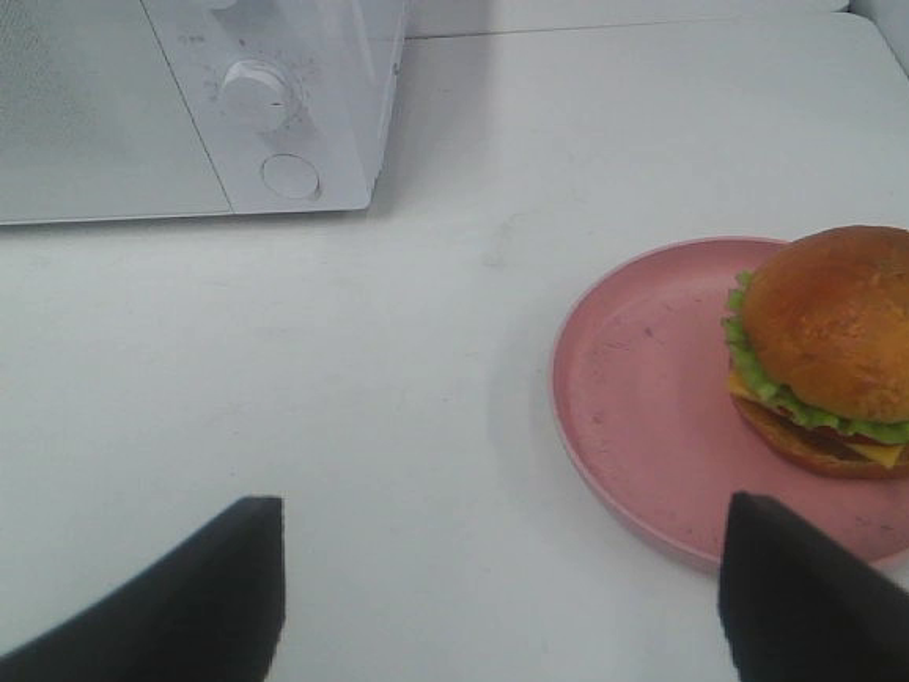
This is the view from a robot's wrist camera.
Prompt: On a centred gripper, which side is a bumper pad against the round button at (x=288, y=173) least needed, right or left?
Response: right

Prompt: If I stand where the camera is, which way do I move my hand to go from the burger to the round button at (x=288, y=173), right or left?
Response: left

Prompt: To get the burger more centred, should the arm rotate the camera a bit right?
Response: yes

